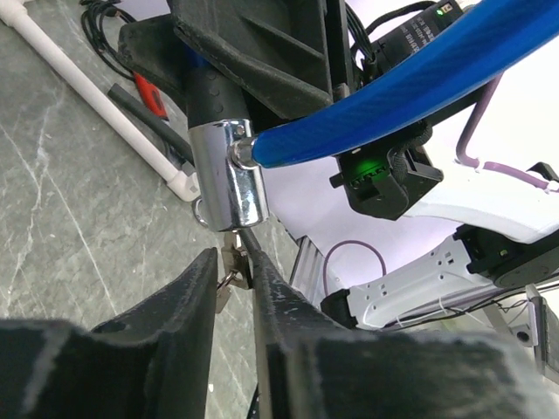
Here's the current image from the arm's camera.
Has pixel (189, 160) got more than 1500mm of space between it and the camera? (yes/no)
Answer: no
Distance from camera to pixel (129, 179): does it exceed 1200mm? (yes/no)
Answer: no
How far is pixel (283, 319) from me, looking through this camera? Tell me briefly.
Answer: Close to 81mm.
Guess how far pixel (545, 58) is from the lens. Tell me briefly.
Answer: 667mm from the camera.
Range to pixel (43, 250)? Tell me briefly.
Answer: I'd estimate 385mm.
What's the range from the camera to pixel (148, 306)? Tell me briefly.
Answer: That's 87mm.
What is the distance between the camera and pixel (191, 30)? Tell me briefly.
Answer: Around 112mm.
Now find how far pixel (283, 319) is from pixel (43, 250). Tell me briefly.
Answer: It's about 398mm.
